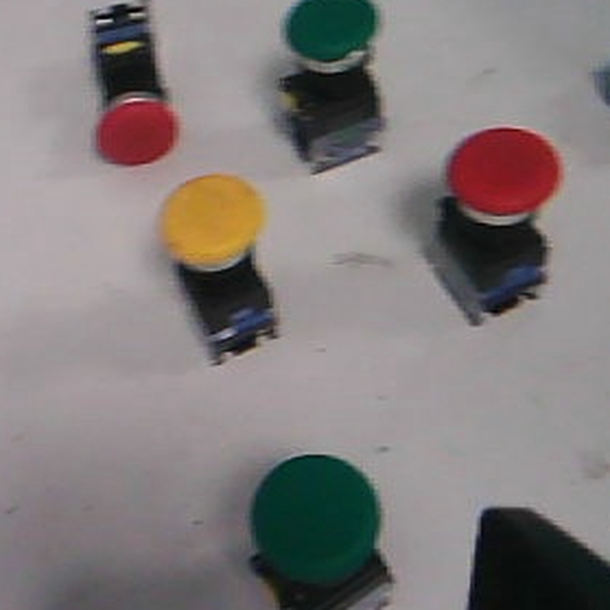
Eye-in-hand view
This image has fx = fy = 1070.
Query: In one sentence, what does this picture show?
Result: Several push buttons with round, coloured caps and black bases are spread out on a pale surface.
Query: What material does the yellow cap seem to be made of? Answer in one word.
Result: Plastic
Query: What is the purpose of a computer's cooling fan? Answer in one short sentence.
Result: It moves air to carry heat away from the components.
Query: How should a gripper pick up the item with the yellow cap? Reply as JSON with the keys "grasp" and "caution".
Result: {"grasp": "close the jaws gently around the sides of the black body", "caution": "avoid pressing down on the cap"}
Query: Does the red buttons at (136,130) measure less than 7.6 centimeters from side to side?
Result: yep
